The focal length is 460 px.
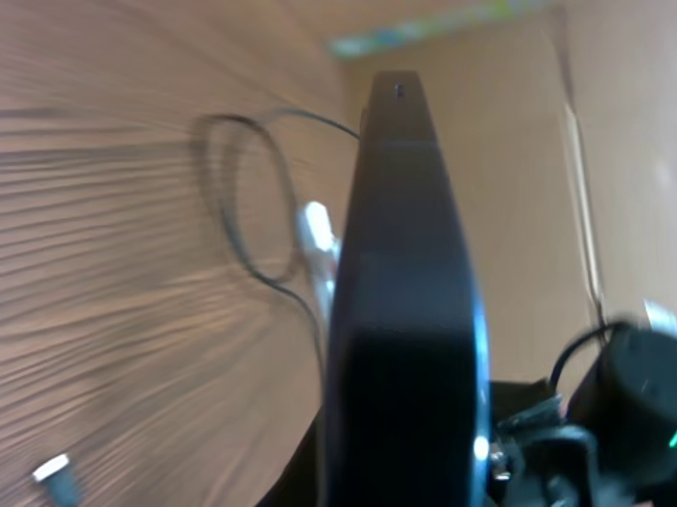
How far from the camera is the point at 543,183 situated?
35.67 inches

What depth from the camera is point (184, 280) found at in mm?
372

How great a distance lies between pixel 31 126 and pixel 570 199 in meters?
0.896

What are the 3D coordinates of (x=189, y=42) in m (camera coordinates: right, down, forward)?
(-0.140, -0.199, 0.437)

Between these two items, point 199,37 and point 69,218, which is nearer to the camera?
point 69,218

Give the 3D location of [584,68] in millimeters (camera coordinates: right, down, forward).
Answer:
(477, -359, 859)

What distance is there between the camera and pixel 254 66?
56.8 centimetres

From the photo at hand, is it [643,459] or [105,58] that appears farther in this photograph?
[105,58]

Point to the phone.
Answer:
[401,282]

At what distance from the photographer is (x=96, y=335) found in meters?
0.285

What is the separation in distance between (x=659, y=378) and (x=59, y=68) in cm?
37.5

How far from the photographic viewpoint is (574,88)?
868 mm

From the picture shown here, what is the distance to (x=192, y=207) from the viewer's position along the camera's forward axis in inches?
15.70

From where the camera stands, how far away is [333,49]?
0.961 meters

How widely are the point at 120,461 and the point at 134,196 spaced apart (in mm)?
176

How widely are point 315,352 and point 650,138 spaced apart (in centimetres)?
75.4

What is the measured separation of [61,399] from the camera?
255 mm
